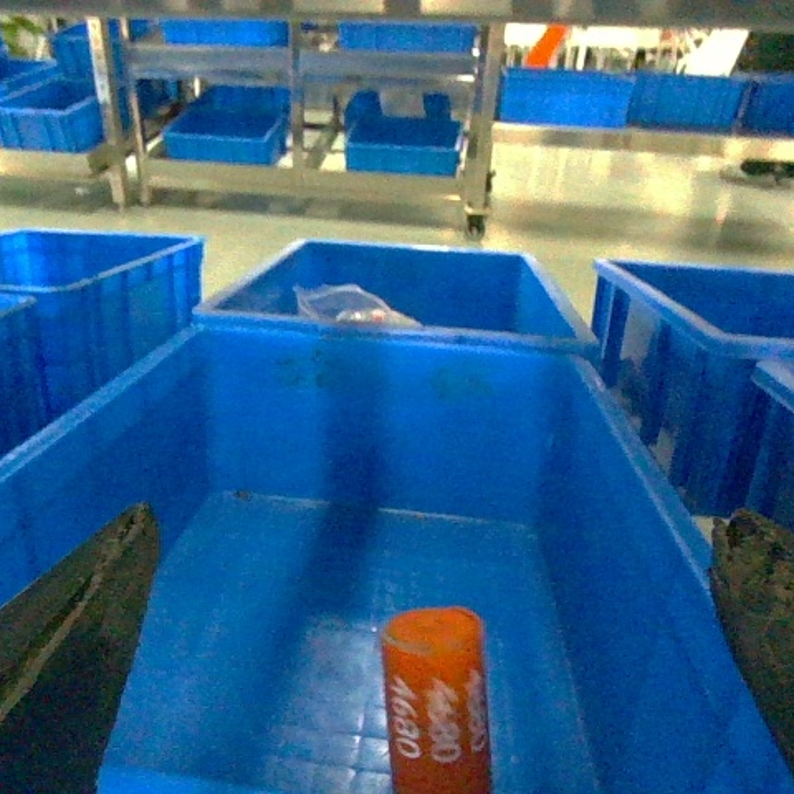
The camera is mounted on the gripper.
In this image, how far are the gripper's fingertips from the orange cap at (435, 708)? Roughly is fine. ~154 mm.
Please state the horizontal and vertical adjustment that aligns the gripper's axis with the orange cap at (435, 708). Right: 23 mm / down: 135 mm.
